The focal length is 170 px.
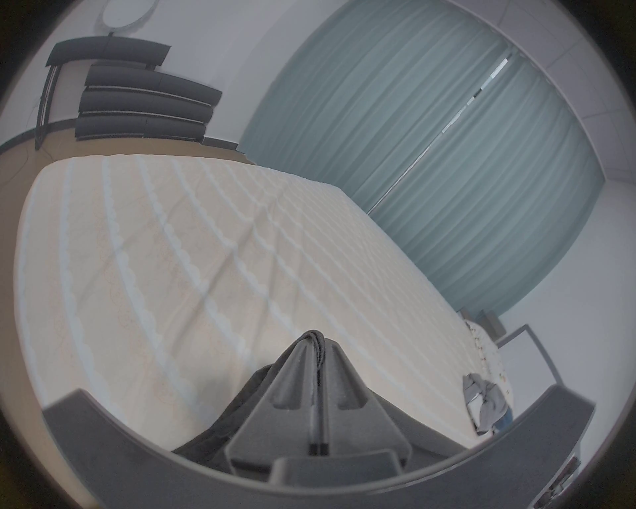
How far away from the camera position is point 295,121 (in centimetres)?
150.2

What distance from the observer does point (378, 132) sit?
1.227m

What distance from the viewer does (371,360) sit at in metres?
0.273

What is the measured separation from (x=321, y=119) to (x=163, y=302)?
6.079 feet

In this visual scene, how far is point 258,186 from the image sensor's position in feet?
1.524

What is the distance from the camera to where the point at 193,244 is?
21.8 cm

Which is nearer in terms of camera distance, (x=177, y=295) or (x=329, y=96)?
(x=177, y=295)

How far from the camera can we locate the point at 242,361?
161mm

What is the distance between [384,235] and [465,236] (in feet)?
2.583

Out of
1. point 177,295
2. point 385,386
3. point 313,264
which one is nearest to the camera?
point 177,295

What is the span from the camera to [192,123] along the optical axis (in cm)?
114.2

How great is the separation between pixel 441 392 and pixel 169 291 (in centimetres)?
60.5

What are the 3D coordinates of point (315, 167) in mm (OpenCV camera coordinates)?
(-17, -846, 1561)

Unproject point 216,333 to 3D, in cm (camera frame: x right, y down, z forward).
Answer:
(-11.3, 8.8, 16.4)

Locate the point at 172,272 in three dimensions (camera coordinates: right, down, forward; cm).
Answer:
(-17.8, 2.3, 17.1)

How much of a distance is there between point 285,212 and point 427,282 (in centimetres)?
101.4

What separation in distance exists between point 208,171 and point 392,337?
0.597 m

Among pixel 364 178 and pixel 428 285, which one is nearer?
pixel 428 285

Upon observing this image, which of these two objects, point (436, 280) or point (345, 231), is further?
point (436, 280)

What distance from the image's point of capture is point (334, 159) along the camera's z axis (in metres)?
1.460

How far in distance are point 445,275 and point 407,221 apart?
599 millimetres

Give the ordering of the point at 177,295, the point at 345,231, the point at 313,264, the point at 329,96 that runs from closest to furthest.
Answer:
the point at 177,295 → the point at 313,264 → the point at 345,231 → the point at 329,96

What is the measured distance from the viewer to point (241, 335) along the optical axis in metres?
0.182
